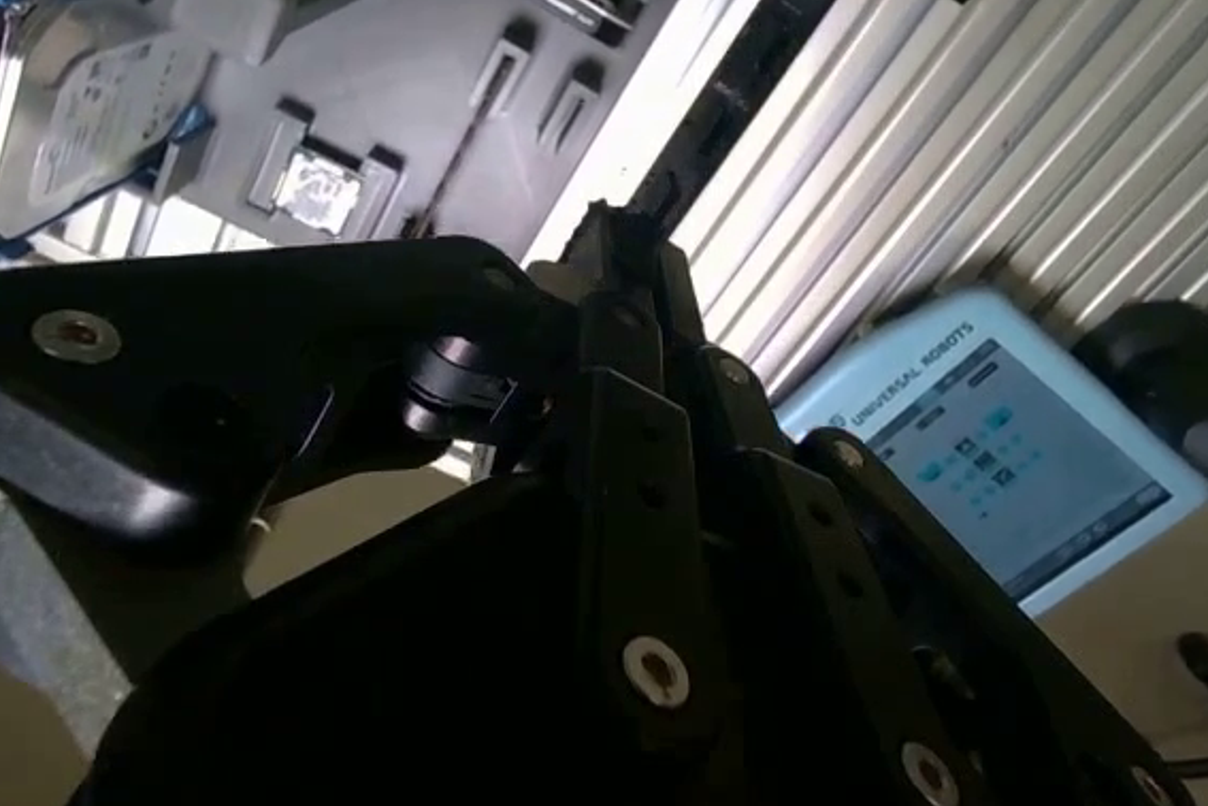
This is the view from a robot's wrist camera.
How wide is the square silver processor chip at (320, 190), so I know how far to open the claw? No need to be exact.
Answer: I'd estimate 4 centimetres.
